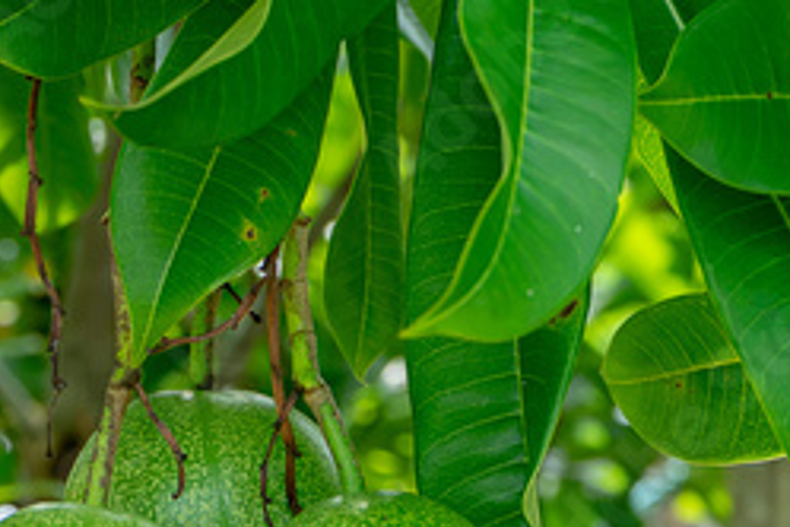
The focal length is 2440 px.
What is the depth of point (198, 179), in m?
0.61
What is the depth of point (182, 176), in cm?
61.6
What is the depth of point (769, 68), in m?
0.56
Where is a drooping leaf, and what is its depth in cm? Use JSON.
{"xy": [369, 214], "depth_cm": 70.0}
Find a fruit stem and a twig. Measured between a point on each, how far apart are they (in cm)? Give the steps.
Fruit stem: pixel (312, 357), depth ≈ 67.6 cm
Twig: pixel (39, 255), depth ≈ 67.3 cm
Difference across the image ≈ 8.1 cm
Depth difference = 67.6 - 67.3 = 0.3 cm
Total distance = √(difference across the image² + depth difference²) = √(8.1² + 0.3²) = 8.1 cm
